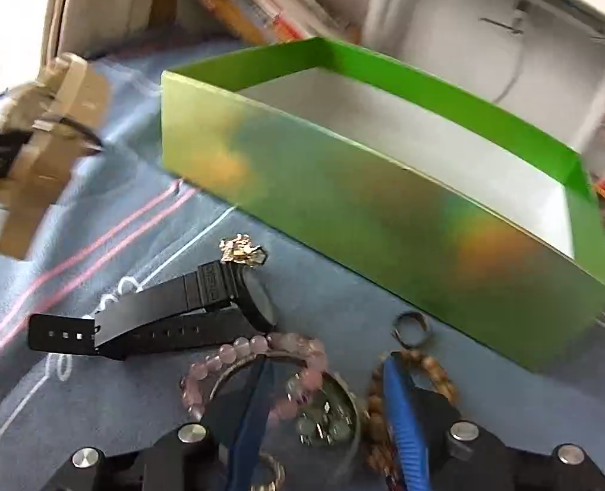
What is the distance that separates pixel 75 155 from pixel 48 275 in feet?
0.330

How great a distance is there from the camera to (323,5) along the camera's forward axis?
1.791ft

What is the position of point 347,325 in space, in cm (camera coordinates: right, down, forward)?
(2.2, 3.9, 17.8)

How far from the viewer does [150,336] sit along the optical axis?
0.142 m

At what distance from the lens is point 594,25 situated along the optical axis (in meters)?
0.245

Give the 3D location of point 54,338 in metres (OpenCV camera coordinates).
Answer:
(-0.109, 0.038, 0.130)

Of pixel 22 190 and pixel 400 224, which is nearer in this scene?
pixel 22 190

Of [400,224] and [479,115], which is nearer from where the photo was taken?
[400,224]

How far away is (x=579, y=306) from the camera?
13.3 centimetres

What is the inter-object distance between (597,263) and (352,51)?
28.6cm

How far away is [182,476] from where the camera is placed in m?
0.059

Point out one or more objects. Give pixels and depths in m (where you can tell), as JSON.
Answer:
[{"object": "black watch", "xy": [192, 307], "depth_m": 0.136}, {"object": "gold brooch", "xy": [242, 247], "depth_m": 0.187}, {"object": "ring", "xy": [412, 330]}, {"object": "pink bead bracelet", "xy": [275, 354]}, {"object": "box", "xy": [394, 206], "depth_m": 0.163}, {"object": "brown bead bracelet", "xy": [429, 372]}]

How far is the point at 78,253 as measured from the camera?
18.0 cm

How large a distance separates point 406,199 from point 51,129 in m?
0.144

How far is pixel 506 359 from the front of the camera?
0.568 ft

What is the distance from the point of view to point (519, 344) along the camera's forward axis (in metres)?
0.163

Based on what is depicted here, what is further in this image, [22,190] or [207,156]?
[207,156]

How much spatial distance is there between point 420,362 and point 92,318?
0.159 metres
